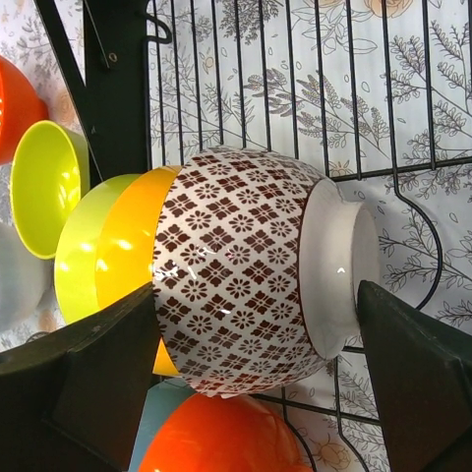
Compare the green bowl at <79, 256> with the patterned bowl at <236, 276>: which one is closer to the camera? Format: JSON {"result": "patterned bowl"}
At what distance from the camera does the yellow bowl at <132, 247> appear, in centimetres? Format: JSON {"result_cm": 15.7}
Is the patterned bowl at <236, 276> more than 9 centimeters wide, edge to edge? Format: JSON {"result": false}
